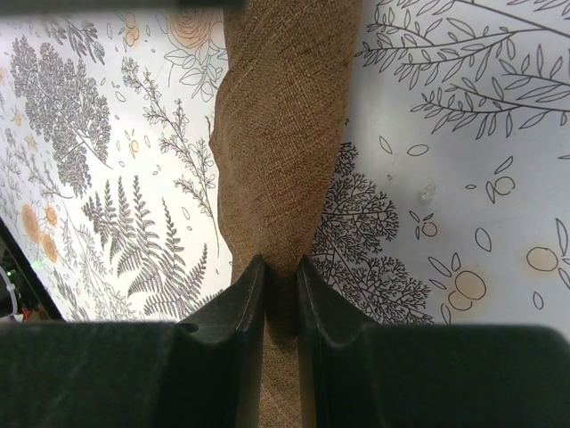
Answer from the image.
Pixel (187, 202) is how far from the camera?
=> 20.7 cm.
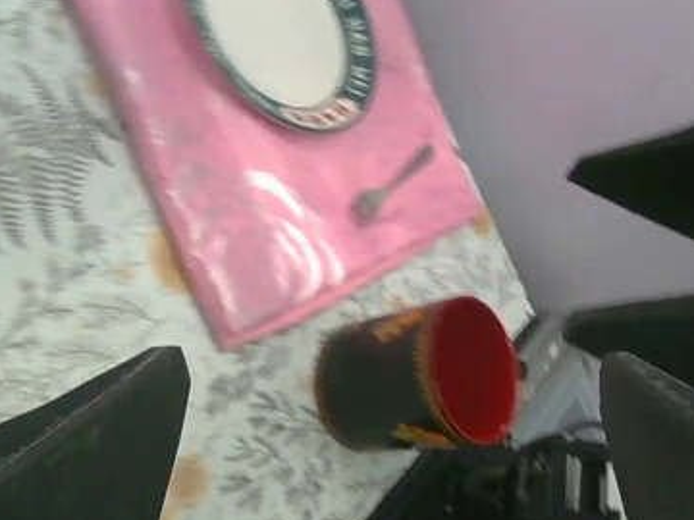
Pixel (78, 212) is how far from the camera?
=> 46.1 cm.
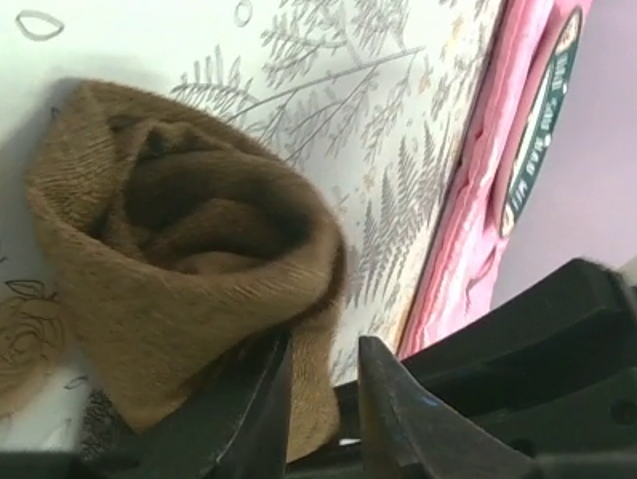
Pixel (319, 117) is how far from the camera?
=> 20.9 cm.
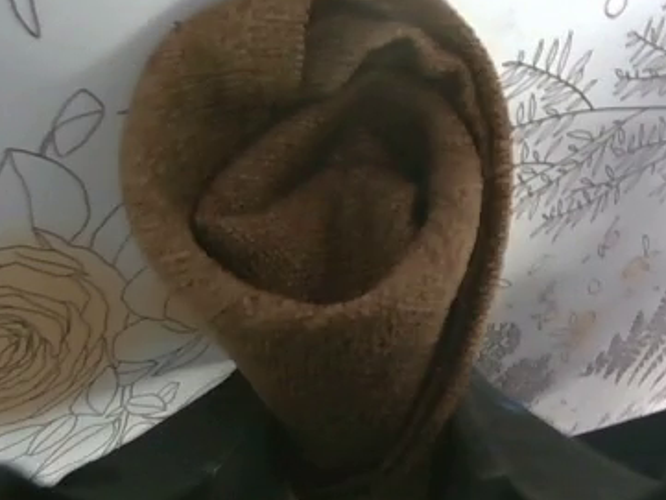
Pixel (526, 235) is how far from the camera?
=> 18.0 cm.
